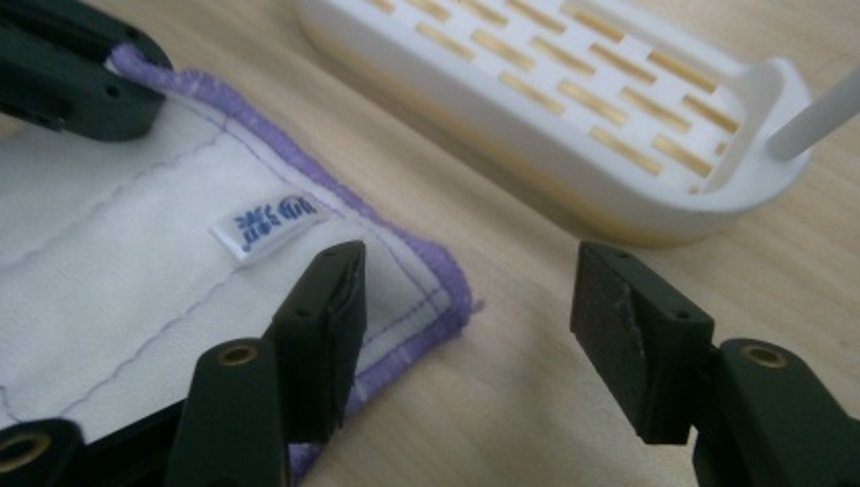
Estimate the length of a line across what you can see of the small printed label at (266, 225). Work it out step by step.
Physical span ≈ 2.6 cm
Opposite edges: (225, 246), (314, 201)
Span in the image = sqrt((314 - 225)^2 + (246 - 201)^2) = 100 px
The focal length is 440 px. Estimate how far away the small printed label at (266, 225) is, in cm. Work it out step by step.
Depth = focal length * physical span / span in the image = 440 * 2.6 / 100 = 11.4 cm
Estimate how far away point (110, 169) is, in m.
0.127
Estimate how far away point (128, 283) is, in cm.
11.6
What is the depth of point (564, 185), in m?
0.120
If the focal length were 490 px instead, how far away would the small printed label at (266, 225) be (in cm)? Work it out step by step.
Depth = focal length * physical span / span in the image = 490 * 2.6 / 100 = 12.7 cm
